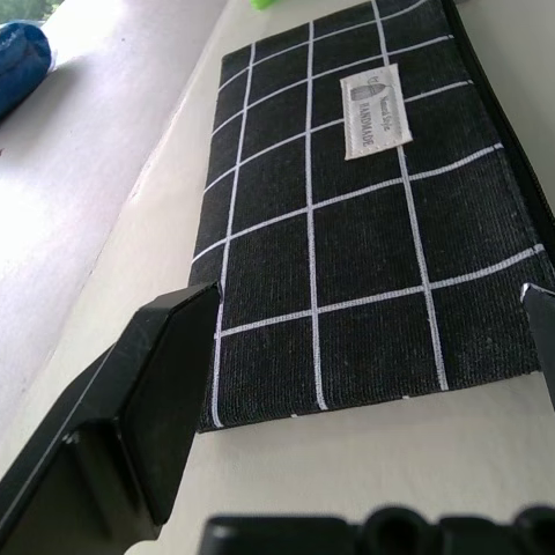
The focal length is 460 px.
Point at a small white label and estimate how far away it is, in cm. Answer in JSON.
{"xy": [376, 126], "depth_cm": 17.5}
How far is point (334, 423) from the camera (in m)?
0.14
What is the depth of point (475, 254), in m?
0.13
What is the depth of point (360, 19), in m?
0.23
